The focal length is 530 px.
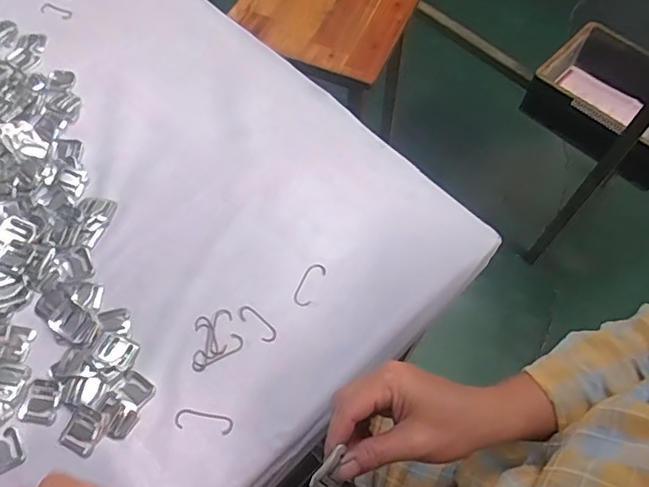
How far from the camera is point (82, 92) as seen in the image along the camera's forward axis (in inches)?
24.29

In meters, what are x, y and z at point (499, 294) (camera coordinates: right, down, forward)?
(0.451, 0.132, 1.373)

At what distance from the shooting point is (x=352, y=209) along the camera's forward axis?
55.7 cm

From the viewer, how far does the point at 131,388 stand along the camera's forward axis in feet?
1.492

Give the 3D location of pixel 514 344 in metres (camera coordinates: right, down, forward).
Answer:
(0.475, 0.251, 1.333)

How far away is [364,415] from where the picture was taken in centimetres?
35.8

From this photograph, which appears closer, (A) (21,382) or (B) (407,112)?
(A) (21,382)

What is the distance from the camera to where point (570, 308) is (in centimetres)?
147.6

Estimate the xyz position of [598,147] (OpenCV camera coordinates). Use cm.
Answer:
(57.3, -20.0, 111.4)

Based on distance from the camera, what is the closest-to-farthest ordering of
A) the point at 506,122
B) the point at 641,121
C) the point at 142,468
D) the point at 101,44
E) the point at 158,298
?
1. the point at 142,468
2. the point at 158,298
3. the point at 101,44
4. the point at 641,121
5. the point at 506,122

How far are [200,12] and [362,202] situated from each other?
33.9 centimetres

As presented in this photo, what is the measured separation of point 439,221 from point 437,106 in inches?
41.97

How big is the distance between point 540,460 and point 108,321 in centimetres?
37.4

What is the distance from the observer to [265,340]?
19.04 inches

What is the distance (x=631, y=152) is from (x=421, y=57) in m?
0.610

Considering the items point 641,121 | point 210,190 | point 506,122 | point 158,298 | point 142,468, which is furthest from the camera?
point 506,122

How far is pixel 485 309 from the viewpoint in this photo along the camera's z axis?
1.352 metres

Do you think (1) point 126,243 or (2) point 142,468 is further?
(1) point 126,243

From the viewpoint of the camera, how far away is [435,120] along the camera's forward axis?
1.566 m

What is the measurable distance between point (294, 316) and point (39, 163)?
1.032 ft

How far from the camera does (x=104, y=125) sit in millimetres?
596

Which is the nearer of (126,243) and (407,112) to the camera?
(126,243)

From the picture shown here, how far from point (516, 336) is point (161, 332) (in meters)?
1.078
